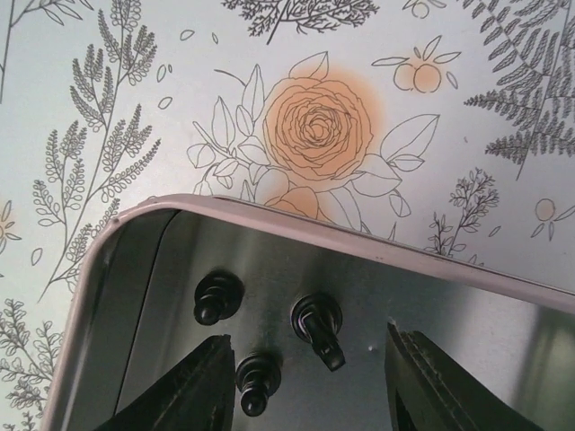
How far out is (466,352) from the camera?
0.457ft

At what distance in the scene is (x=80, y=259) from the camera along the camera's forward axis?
0.14 meters

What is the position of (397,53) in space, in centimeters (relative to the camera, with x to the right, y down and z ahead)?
(4.0, -5.8, 13.7)

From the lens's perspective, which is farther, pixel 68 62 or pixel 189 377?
pixel 68 62

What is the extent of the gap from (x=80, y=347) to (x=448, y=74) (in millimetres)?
143

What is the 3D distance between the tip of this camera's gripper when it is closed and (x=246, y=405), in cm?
4.3

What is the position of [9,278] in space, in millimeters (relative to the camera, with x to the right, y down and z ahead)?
(-97, 22, 140)

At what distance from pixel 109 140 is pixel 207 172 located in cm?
3.6

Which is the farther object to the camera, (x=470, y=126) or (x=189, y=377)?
(x=470, y=126)

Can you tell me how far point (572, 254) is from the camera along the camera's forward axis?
5.53 inches

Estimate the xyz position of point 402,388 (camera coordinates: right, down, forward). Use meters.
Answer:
(0.027, 0.041, 0.089)

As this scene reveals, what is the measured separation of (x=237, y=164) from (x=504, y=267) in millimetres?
107

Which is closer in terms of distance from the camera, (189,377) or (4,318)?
(189,377)

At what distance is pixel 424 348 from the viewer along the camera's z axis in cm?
7.9

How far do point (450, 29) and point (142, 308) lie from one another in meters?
0.15

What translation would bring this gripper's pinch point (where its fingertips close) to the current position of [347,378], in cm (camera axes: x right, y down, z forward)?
(1.4, 2.5, 4.5)

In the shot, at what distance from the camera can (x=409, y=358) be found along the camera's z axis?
0.08 metres

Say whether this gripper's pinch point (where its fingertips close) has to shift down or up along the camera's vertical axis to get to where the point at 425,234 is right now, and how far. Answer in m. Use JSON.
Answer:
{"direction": "up", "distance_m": 0.028}

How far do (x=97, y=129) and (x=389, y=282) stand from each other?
0.12 metres

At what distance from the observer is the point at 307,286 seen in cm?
13.7

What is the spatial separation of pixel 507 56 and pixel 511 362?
0.12 m

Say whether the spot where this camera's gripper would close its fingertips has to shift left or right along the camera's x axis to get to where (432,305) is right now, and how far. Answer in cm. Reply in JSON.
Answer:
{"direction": "right", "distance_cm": 4.5}

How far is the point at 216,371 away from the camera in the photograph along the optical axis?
0.08 metres

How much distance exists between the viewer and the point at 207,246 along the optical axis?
0.444 ft

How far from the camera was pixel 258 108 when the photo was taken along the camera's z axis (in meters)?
0.14
